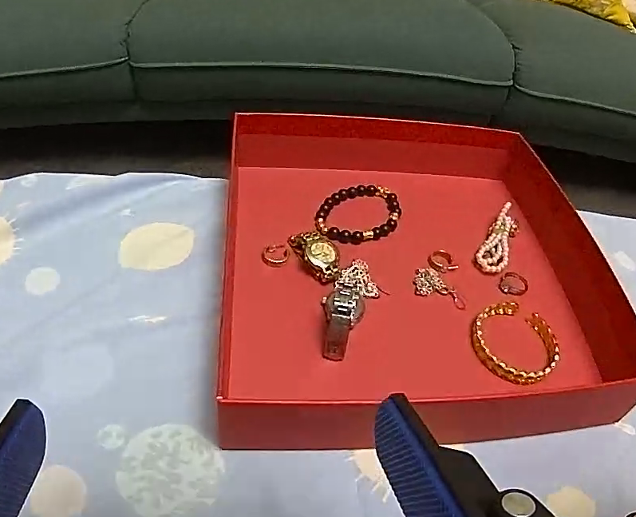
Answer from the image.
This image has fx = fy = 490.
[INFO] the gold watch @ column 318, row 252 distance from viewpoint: 30.8 centimetres
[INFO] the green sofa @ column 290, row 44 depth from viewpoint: 78.0 centimetres
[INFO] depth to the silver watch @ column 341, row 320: 26.1 centimetres
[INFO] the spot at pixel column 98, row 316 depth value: 26.8 centimetres
